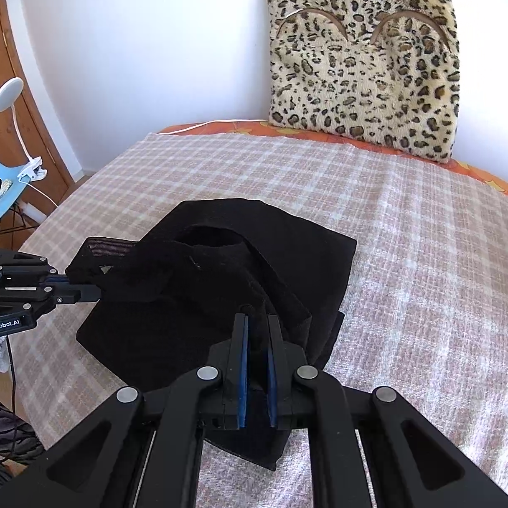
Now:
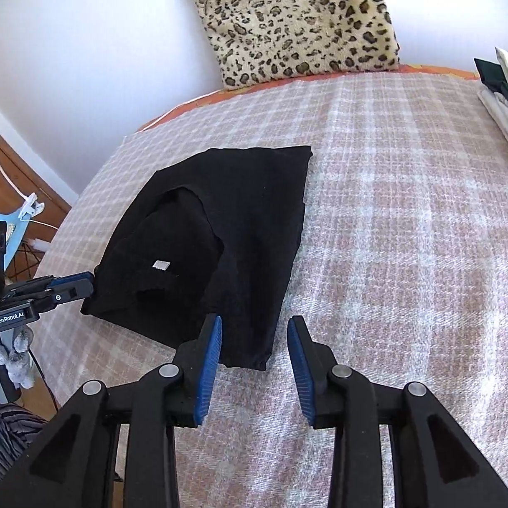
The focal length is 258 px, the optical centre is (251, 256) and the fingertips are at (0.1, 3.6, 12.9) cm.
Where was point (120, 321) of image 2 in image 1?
[110, 365]
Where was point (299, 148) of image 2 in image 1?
[346, 239]
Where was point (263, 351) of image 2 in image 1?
[275, 456]
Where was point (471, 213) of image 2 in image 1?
[479, 355]
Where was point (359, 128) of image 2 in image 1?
[404, 232]
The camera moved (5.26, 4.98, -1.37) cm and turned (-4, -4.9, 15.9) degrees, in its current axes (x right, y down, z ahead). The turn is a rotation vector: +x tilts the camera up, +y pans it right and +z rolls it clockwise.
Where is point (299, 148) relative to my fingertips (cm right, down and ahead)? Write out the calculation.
Same point in image 1: (346, 239)
Lens distortion: small
Corrected for the turn = (346, 239) rotated by (4, 4.9, -15.9) degrees = (361, 190)
Parallax in x = 361 - 299 = 62 px
Pixels from centre = 361 - 251 = 110 px
Depth = (focal length * move right - pixels from centre * move ahead) / parallax = (258 * 5.26 - 110 * (-1.37)) / 62 = (1357.08 - (-150.7)) / 62 = 1507.78 / 62 = 24.3 cm
Right of the camera: about 4.9 cm
Down from the camera: about -11.0 cm
Offset = (right, down, depth) - fingertips = (4.9, -11.0, 24.3) - (0.1, 3.6, 12.9) = (4.8, -14.6, 11.4) cm
Between the fingers? no
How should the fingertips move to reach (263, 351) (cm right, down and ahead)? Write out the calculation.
Same point in image 1: (275, 456)
Lens distortion: too large to triangulate
Depth: about 14.9 cm
Right of the camera: about 0.7 cm
Down from the camera: about 5.8 cm
Offset = (right, down, depth) - fingertips = (0.7, 5.8, 14.9) - (0.1, 3.6, 12.9) = (0.6, 2.2, 2.0) cm
Between the fingers? no
